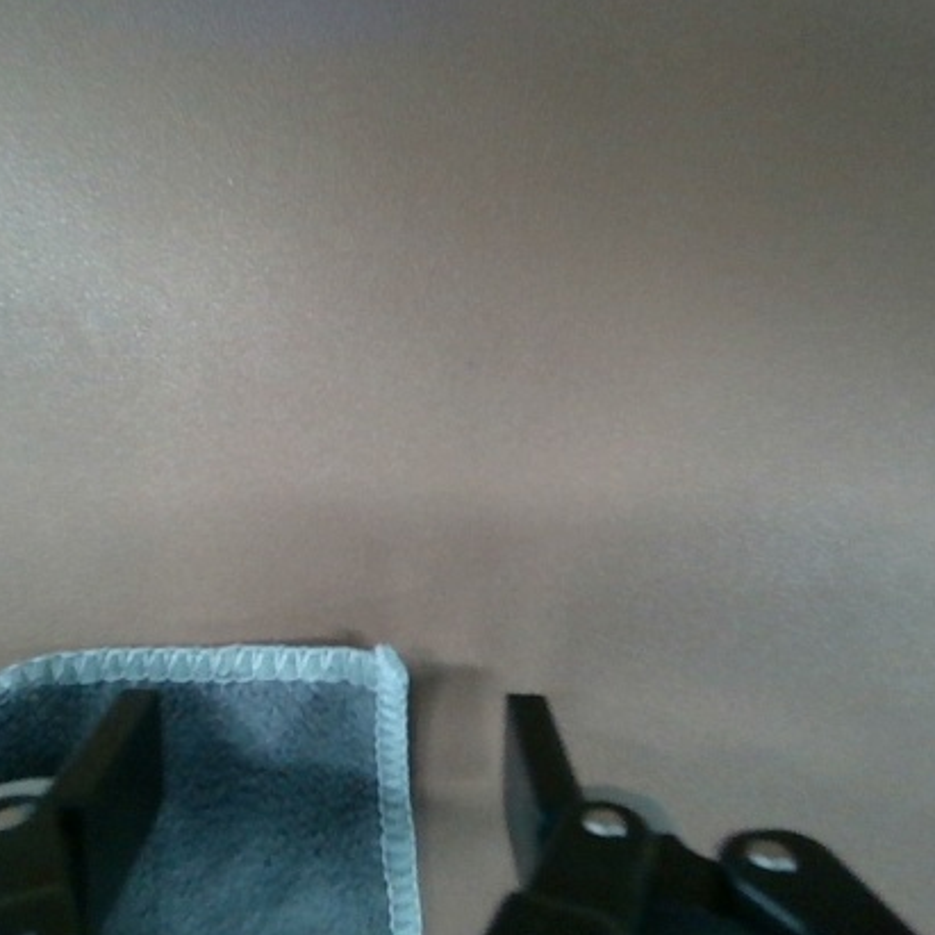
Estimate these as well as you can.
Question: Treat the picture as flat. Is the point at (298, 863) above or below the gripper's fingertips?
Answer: Below.

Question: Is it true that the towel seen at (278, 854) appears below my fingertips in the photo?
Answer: Yes.

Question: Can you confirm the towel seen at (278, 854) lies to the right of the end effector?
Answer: No.

